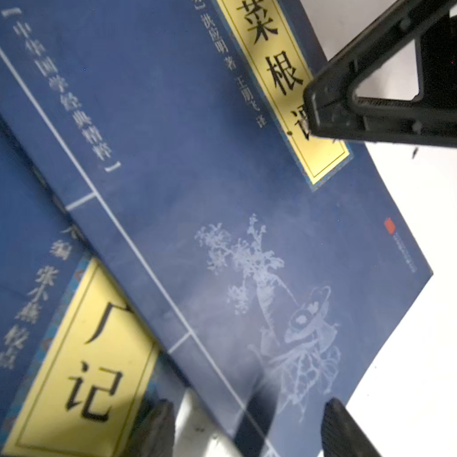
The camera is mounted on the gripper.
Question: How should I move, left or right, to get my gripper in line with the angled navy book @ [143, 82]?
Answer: left

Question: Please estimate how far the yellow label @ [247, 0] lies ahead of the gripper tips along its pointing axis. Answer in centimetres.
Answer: 9.4cm

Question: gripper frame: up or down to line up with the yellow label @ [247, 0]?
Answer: up

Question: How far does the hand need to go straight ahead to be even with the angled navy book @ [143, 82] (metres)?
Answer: 0.049m

